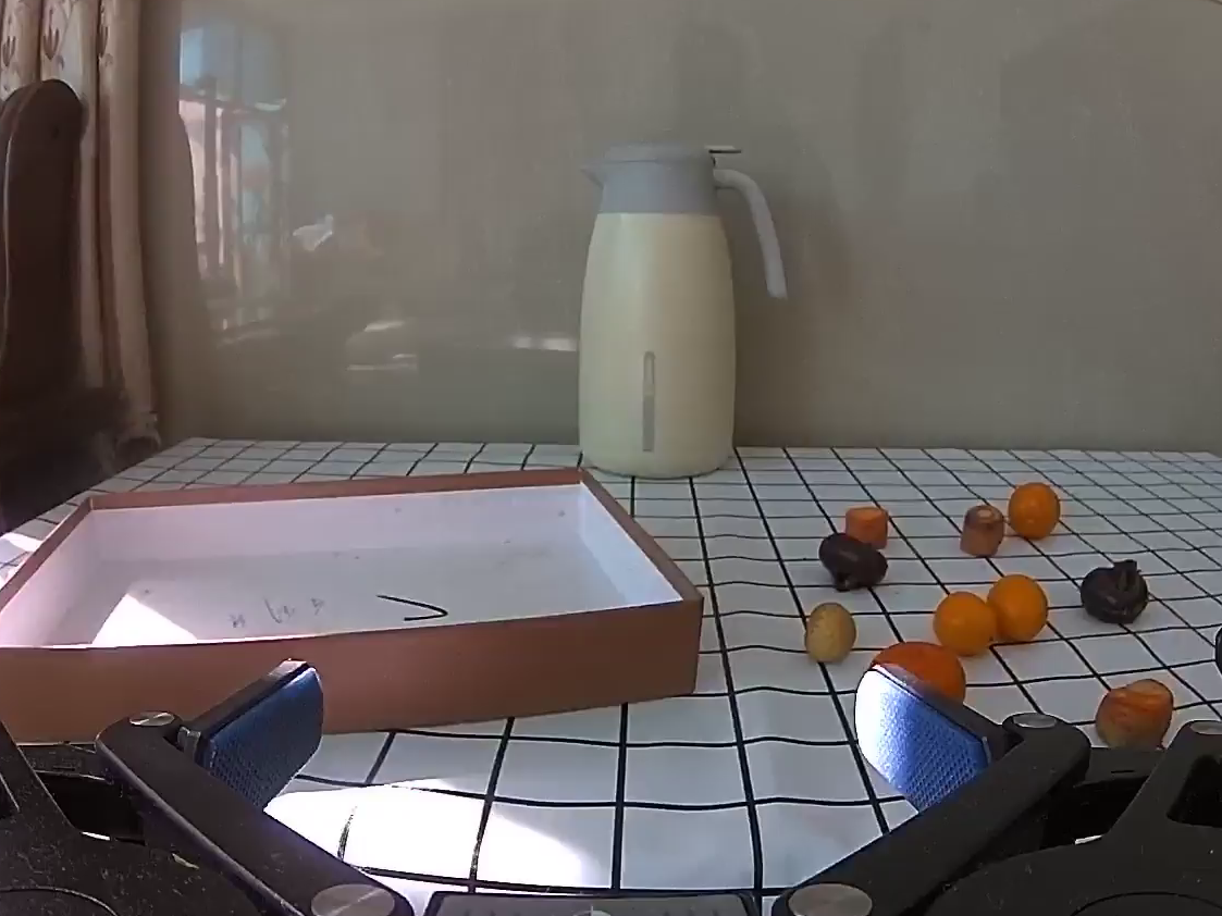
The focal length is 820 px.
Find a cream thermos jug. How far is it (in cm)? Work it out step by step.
Position in the image: (657, 314)
Endpoints: (667, 477), (694, 147)
Size in pixels = sqrt((694 - 667)^2 + (477 - 147)^2) = 331 px
True size ≈ 26.9 cm
Depth = focal length * true size / size in pixels = 820 * 26.9 / 331 = 66.6 cm
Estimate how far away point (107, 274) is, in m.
0.743
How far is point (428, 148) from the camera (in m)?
0.741
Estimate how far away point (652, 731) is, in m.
0.324
